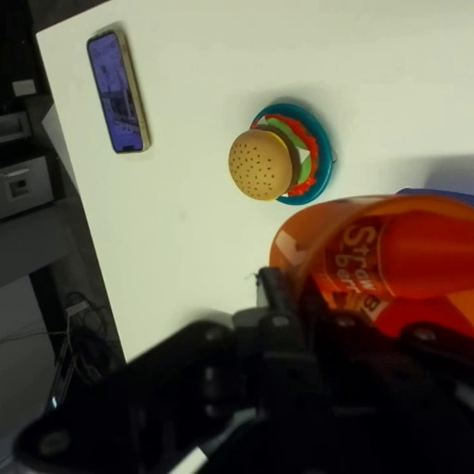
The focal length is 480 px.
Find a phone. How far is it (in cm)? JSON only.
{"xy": [110, 61], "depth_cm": 59.4}
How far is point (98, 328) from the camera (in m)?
2.920
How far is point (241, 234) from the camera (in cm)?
55.8
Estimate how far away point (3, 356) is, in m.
3.023
